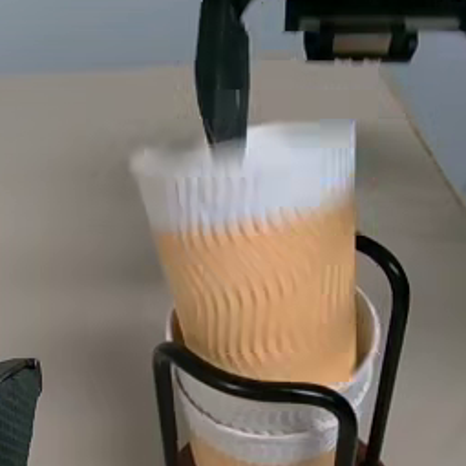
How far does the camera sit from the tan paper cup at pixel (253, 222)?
roughly 20.7 centimetres
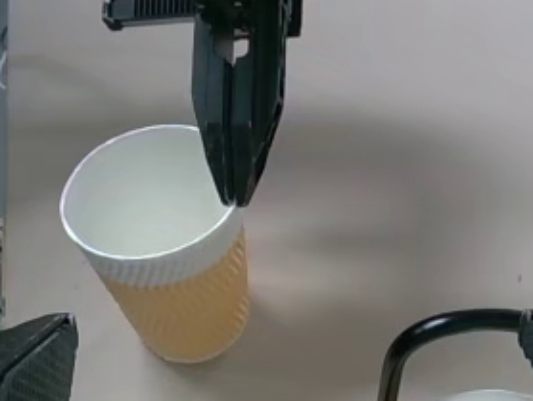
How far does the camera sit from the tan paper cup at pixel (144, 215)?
roughly 32.5 centimetres
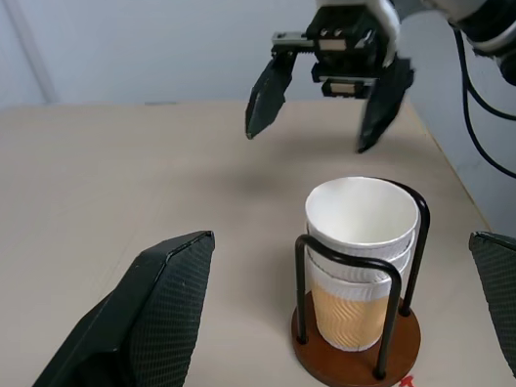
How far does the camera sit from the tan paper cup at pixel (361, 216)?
roughly 28.4 centimetres
